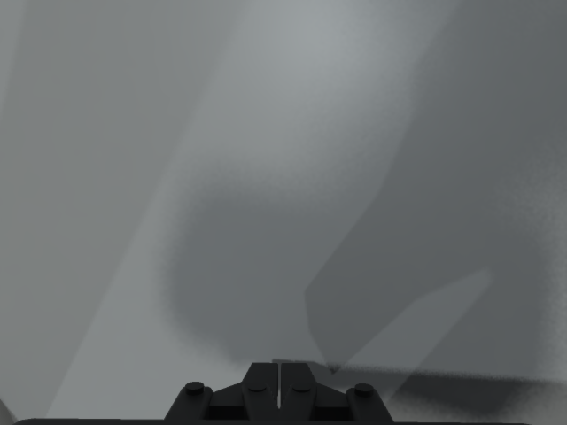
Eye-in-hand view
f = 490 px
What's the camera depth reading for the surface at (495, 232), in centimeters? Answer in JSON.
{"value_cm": 12.3}
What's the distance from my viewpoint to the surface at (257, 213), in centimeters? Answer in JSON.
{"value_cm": 14.5}
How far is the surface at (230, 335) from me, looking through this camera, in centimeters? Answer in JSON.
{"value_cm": 15.4}
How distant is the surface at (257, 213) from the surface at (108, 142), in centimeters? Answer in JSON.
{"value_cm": 5.7}
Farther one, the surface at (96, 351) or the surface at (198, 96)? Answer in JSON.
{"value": "surface at (96, 351)"}
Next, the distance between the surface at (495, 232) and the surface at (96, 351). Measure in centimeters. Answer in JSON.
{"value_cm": 13.9}
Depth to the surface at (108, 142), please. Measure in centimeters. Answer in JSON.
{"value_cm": 16.1}
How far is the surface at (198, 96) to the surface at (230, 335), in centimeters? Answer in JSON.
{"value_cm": 7.4}
